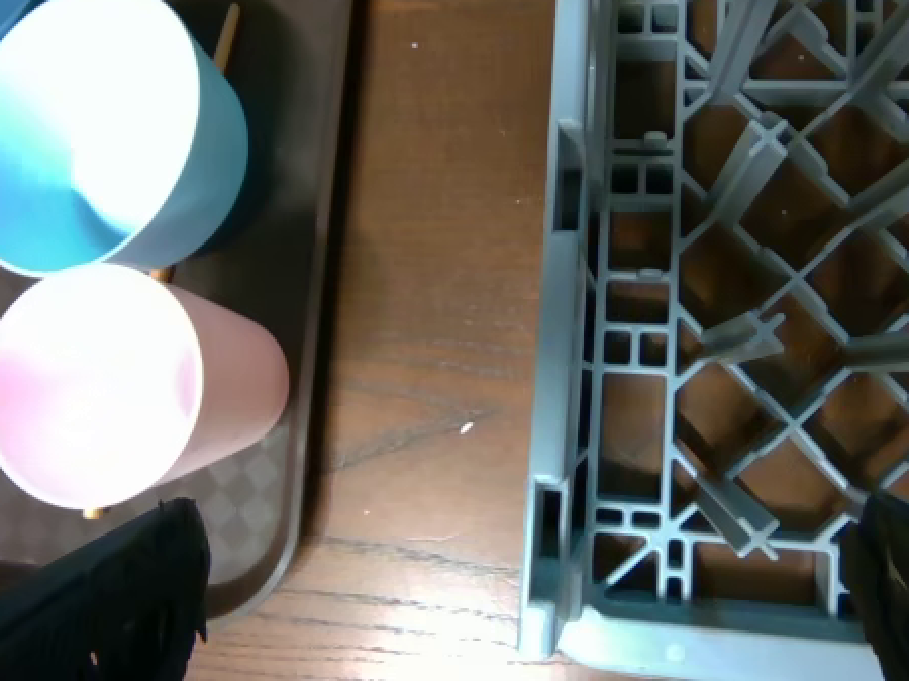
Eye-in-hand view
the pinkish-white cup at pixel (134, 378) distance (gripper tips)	0.218 m.
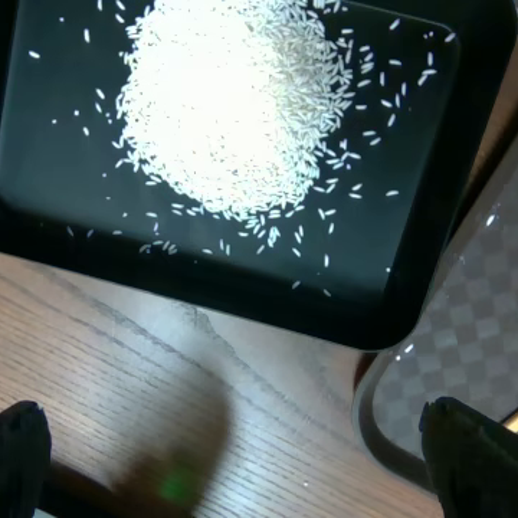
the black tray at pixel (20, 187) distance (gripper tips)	0.243 m.
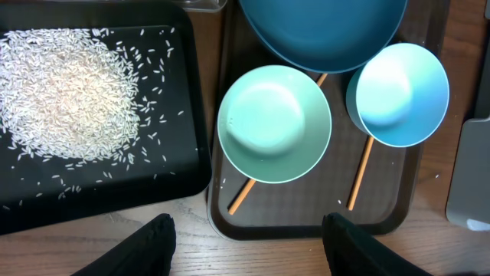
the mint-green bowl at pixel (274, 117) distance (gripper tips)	0.213 m.
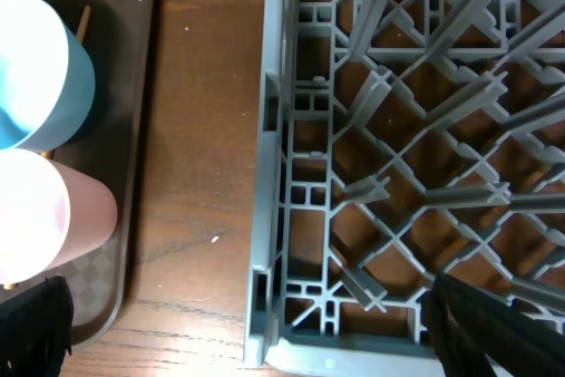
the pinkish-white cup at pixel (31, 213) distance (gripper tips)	0.219 m.
